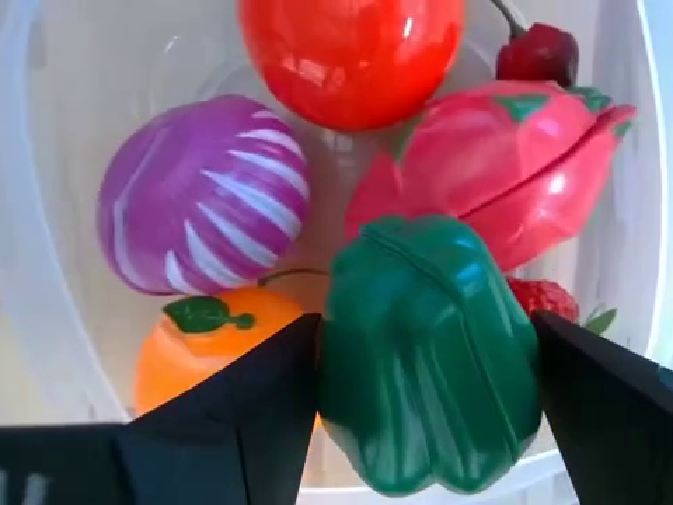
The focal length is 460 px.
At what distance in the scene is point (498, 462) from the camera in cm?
8.0

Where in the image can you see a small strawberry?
(544,298)

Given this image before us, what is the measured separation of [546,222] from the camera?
106 mm

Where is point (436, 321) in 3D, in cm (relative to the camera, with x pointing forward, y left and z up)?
(8.1, -1.8, -1.2)

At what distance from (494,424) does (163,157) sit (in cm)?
9.3

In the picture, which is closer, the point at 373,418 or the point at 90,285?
the point at 373,418

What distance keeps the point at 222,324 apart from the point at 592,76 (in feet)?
0.435

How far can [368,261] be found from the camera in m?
0.093

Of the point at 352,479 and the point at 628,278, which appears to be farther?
the point at 352,479

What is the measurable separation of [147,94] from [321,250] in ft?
0.251

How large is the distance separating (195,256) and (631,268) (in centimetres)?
13.6

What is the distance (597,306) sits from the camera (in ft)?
0.484

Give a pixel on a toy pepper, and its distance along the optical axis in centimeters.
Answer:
[422,352], 8.1 centimeters

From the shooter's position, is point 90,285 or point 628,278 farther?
point 90,285

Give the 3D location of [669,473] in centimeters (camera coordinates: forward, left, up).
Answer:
(5.5, -4.4, -2.9)

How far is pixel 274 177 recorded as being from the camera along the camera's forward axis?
116 millimetres

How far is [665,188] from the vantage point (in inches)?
5.39

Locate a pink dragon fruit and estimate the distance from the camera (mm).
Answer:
(492, 169), 104 mm

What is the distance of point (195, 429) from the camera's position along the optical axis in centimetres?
5.9

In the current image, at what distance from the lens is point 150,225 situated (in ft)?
0.369

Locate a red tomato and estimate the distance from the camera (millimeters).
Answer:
(349, 58), 101 millimeters
